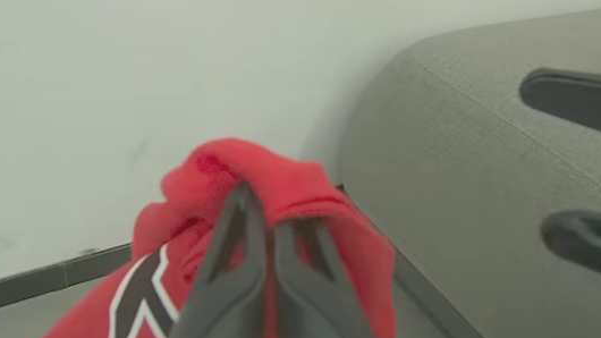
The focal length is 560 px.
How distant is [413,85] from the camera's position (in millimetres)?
646

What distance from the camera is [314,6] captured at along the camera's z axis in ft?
2.075

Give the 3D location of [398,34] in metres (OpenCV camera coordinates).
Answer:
(0.130, -0.179, 0.733)

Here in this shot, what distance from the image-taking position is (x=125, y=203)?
680mm

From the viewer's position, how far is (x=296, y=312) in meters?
0.079

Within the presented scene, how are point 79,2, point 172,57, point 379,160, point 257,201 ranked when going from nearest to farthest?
point 257,201
point 79,2
point 172,57
point 379,160

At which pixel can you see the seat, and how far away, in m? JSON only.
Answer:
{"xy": [516, 182], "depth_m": 0.550}

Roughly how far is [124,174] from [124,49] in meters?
0.167

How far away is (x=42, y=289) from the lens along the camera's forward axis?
689mm

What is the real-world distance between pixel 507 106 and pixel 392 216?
0.202m

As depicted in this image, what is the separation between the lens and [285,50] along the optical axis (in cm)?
65.5

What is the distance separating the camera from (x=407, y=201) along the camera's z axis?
671 mm

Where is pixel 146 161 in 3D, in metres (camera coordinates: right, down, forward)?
(-0.183, -0.009, 0.657)

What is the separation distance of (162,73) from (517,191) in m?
0.381

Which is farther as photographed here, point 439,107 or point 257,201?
point 439,107

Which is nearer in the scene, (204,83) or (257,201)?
(257,201)

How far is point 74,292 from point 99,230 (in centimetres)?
8.7

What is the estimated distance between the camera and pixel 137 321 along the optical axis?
12.4 centimetres
